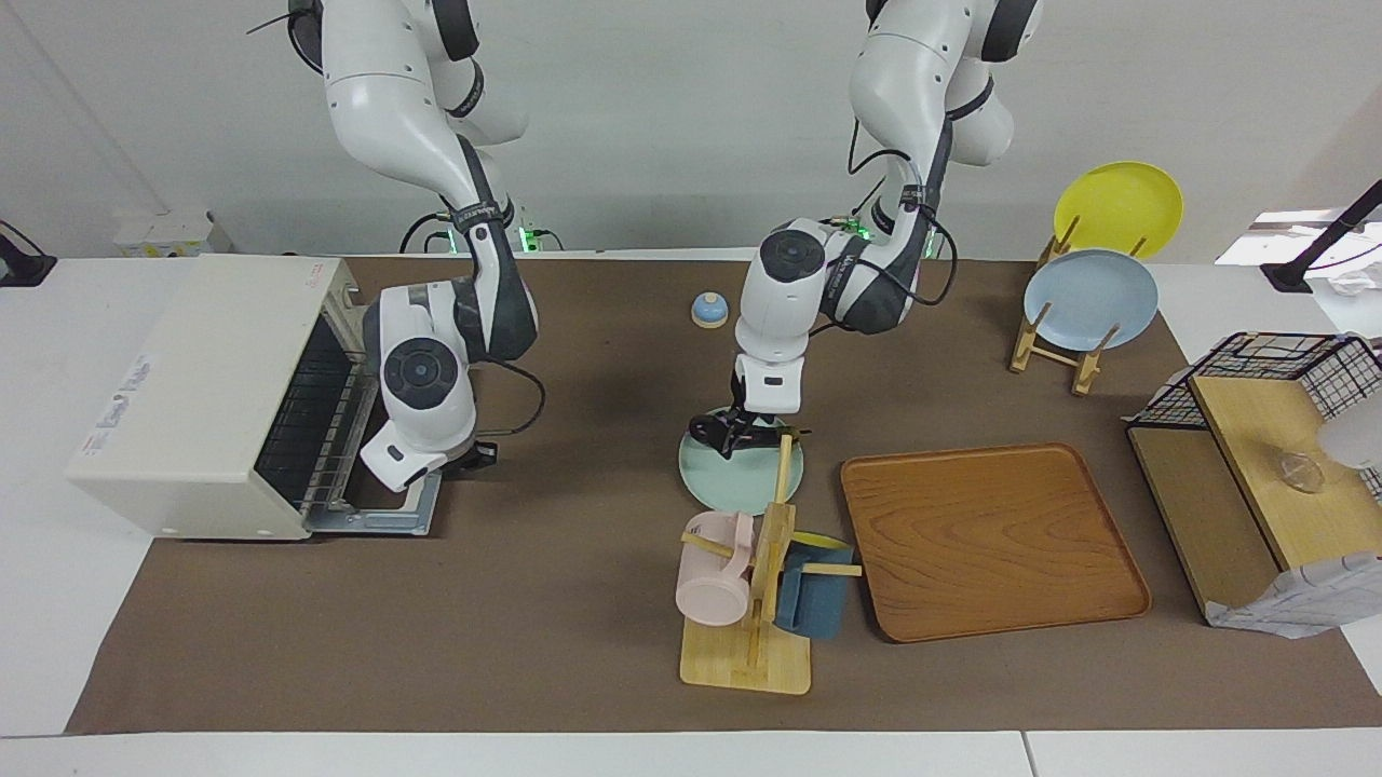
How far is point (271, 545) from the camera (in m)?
0.901
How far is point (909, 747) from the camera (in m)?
0.776
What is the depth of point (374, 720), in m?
0.785
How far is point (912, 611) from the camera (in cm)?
86.4
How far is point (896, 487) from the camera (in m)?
0.968
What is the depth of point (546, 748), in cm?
77.2
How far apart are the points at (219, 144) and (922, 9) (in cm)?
175.3
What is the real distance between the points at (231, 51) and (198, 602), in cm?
128.4
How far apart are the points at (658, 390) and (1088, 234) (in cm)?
78.9
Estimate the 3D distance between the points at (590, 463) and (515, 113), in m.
0.594
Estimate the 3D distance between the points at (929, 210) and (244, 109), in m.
1.677
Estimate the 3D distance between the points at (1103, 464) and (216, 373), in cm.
123.1
